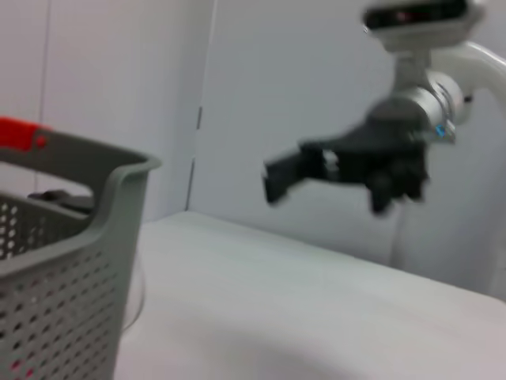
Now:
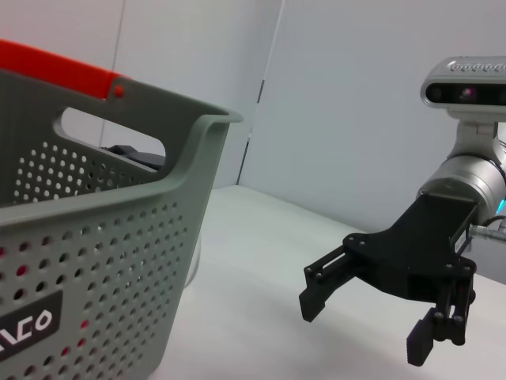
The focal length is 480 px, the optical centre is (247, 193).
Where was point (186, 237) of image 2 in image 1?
[116, 282]
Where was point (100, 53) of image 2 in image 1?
[26, 100]
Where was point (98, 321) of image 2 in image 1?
[30, 377]
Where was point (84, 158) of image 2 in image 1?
[14, 209]
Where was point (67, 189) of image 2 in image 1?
[1, 241]
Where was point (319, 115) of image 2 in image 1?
[257, 136]
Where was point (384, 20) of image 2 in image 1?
[308, 41]
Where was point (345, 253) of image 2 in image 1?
moved
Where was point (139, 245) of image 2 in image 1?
[64, 299]
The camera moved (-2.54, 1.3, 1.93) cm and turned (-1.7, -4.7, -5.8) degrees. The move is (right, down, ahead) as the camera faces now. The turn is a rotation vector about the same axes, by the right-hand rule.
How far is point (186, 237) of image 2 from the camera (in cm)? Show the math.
Match in image 1: (116, 282)
Lens distortion: small
With the camera's turn undone = (116, 282) rotated by (1.7, 4.7, 5.8) degrees = (151, 254)
Shift in x = 151 − 186 = -35 px
Pixels from centre = 151 − 247 = -96 px
Depth = (focal length × move right − pixels from centre × move ahead) ÷ shift = (480 × (-2.54) − (-96) × 1.93) ÷ (-35) = (-1219.2 − (-185.28)) ÷ (-35) = -1033.92 ÷ (-35) = 29.5 cm
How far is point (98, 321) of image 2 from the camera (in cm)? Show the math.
Match in image 1: (30, 377)
Lens distortion: small
With the camera's turn undone = (30, 377) rotated by (1.7, 4.7, 5.8) degrees = (62, 335)
Shift in x = 62 − 98 = -36 px
Pixels from centre = 62 − 247 = -185 px
Depth = (focal length × move right − pixels from centre × move ahead) ÷ shift = (480 × (-2.54) − (-185) × 1.93) ÷ (-36) = (-1219.2 − (-357.05)) ÷ (-36) = -862.15 ÷ (-36) = 23.9 cm
